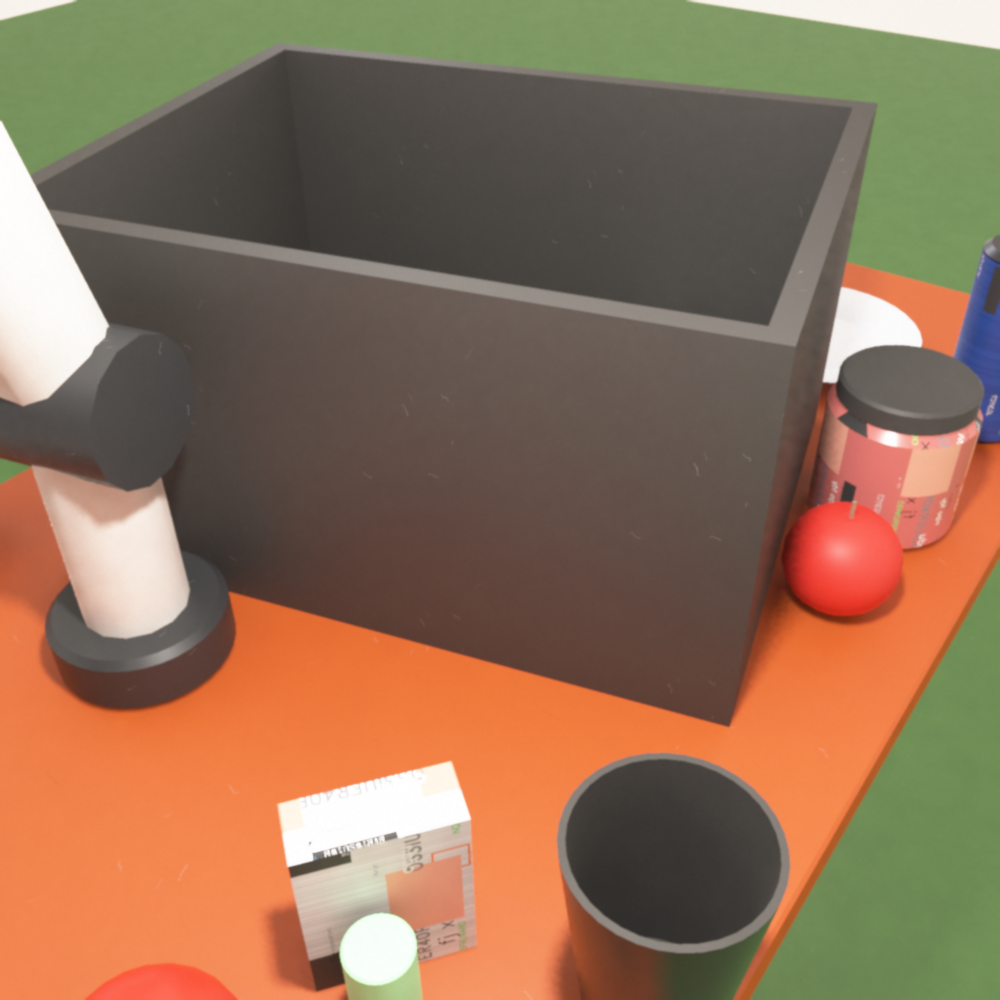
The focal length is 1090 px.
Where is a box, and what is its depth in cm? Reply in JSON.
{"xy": [382, 864], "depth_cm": 40.7}
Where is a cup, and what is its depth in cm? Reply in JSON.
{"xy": [668, 878], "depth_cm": 43.8}
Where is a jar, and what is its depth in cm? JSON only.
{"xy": [899, 438], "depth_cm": 60.9}
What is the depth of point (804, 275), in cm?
46.4
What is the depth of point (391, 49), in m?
4.455
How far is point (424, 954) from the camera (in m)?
0.452
